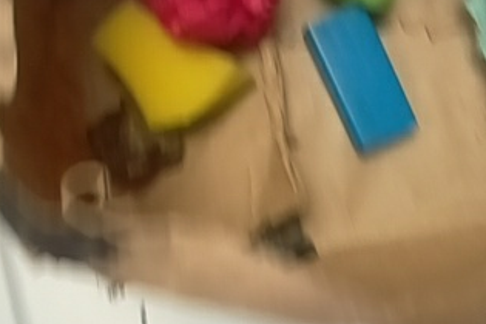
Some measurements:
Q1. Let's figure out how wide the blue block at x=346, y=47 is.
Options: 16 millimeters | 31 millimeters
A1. 31 millimeters

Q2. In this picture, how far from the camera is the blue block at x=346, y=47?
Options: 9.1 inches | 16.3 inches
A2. 9.1 inches

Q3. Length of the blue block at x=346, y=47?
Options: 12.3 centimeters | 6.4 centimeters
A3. 6.4 centimeters

